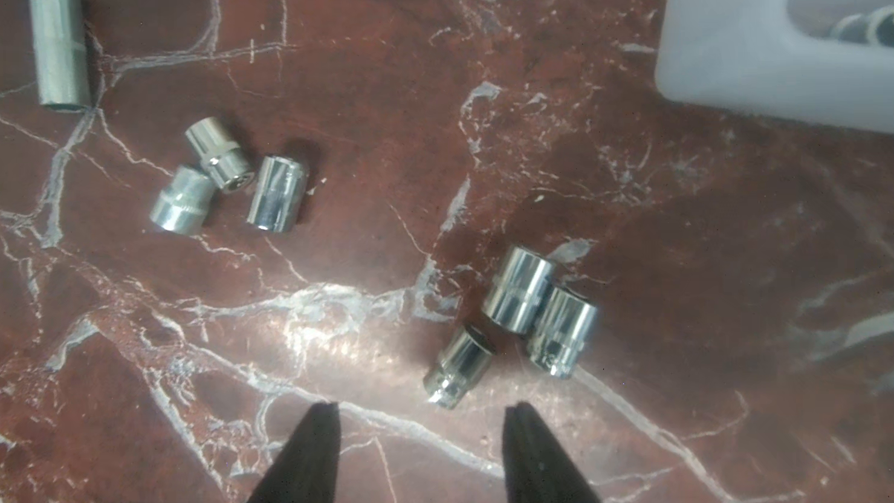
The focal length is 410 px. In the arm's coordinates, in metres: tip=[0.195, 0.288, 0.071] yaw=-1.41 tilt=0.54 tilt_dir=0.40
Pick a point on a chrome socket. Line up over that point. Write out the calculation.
Chrome socket: pixel (466, 355)
Spot straight below the gripper: (440, 354)
Gap right in the picture ≈ 0.009 m
Gap up in the picture ≈ 0.002 m
Picture right, in the arm's axes = (cos(yaw), sin(yaw)) = (cos(-1.41), sin(-1.41)) = (0.160, -0.987)
Picture up, in the arm's axes = (-sin(yaw), cos(yaw)) = (0.987, 0.160)
Move = gap right · picture right + gap up · picture up = 0.009 · (0.160, -0.987) + 0.002 · (0.987, 0.160) = (0.003, -0.009) m
Goal = tip + move = (0.195, 0.288) + (0.003, -0.009) = (0.198, 0.279) m
Length of the move = √(0.003² + (-0.009)²) = 0.009 m
Already lined up (within 0.02 m)? 0.009 < 0.02, so yes
